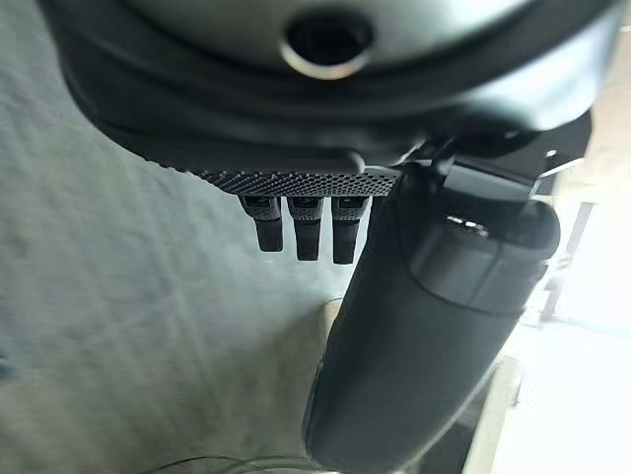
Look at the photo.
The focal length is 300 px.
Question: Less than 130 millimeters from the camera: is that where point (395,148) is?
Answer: yes

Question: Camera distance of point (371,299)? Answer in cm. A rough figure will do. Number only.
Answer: 8

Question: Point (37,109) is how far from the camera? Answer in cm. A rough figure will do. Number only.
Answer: 52

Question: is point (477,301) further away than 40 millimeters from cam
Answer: yes

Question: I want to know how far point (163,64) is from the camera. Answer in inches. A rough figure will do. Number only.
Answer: 2

